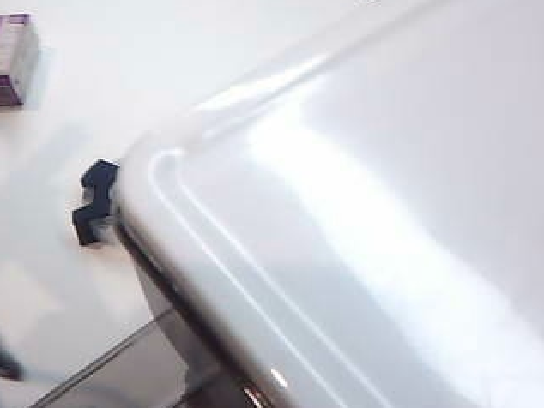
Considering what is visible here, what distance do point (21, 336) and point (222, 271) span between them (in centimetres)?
20.3

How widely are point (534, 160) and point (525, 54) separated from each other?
0.111ft

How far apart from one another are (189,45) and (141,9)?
0.050 m

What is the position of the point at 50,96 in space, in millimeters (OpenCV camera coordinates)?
(-124, -60, 424)

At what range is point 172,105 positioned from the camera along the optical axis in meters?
0.412

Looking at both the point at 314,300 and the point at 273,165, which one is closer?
the point at 314,300

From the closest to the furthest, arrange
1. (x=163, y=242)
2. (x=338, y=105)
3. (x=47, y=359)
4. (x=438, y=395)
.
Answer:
1. (x=438, y=395)
2. (x=163, y=242)
3. (x=338, y=105)
4. (x=47, y=359)

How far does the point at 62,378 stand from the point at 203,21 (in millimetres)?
230

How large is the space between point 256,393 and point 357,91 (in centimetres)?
7.6

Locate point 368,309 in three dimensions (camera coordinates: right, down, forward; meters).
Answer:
(0.018, 0.019, 0.149)

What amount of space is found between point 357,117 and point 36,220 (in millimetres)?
233

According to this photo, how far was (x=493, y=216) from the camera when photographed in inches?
6.35

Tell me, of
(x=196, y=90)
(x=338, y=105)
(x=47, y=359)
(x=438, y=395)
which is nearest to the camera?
(x=438, y=395)

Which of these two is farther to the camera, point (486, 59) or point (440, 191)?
point (486, 59)

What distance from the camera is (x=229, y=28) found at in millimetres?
449

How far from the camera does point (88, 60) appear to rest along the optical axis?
0.441 metres

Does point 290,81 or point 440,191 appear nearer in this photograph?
point 440,191

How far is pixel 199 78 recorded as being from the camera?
424 mm

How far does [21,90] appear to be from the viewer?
1.364 feet

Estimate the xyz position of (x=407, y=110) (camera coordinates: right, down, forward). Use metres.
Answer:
(0.031, -0.021, 0.181)

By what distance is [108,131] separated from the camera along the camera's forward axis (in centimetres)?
40.4

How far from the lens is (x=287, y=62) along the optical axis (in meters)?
0.194

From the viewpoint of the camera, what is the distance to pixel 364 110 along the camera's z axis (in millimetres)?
182
